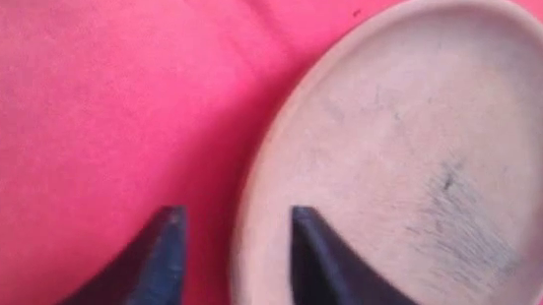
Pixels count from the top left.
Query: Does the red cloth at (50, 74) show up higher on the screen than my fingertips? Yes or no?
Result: Yes
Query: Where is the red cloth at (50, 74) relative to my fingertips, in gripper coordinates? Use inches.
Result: 1.8 in left; 1.5 in up; 0.5 in forward
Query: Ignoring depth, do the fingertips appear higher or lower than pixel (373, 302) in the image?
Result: Higher
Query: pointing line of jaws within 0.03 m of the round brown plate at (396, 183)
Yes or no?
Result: No
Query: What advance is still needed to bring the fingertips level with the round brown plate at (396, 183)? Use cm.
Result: About 3.6 cm
